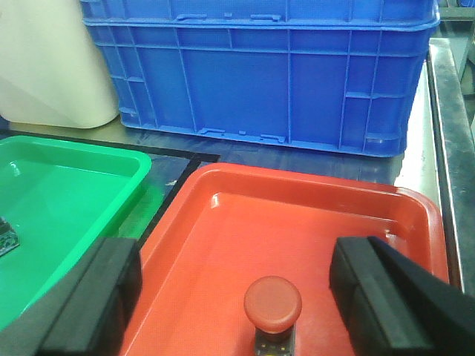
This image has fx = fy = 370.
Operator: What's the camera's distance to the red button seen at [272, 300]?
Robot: Somewhere near 24.1 centimetres.
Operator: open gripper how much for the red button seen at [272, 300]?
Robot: Something like 3.7 centimetres.
